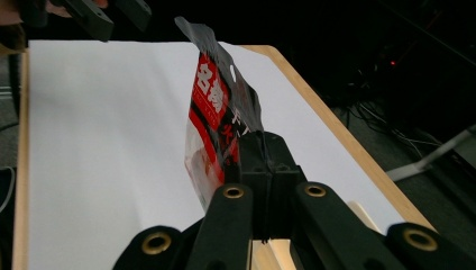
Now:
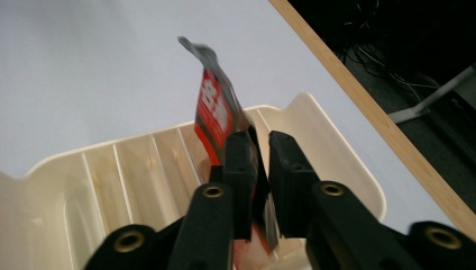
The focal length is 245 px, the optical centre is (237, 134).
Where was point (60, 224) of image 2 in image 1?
out of view
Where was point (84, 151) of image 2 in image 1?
hidden
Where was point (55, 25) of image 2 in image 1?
[142, 125]
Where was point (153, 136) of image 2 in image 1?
hidden
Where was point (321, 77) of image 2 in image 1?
[349, 164]
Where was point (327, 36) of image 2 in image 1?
[332, 95]
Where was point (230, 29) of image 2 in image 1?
[273, 122]
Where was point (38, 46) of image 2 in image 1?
[133, 146]
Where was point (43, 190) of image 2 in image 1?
out of view
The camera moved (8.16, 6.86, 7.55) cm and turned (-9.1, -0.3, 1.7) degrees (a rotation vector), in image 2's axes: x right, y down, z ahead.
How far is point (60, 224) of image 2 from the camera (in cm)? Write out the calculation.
In image 1: out of view, so can't triangulate
Depth by eye ≈ 19.5 cm
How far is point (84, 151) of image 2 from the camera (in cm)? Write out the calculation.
In image 1: hidden, so can't triangulate
Depth by eye ≈ 18.2 cm
